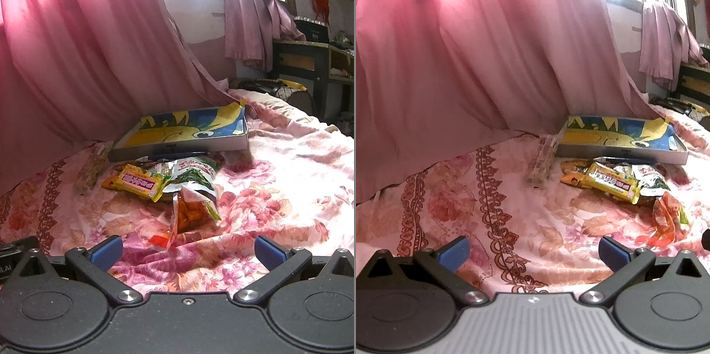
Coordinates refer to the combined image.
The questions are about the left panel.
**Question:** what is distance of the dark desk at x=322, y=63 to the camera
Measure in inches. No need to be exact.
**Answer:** 23 in

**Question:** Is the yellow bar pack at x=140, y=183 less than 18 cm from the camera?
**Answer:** no

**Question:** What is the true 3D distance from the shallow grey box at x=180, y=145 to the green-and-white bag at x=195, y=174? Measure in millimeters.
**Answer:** 113 mm

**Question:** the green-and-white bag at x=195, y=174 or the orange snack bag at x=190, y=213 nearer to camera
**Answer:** the orange snack bag

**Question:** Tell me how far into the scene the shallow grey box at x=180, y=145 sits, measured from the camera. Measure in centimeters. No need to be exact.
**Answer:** 45 cm

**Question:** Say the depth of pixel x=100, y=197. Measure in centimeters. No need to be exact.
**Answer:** 40 cm

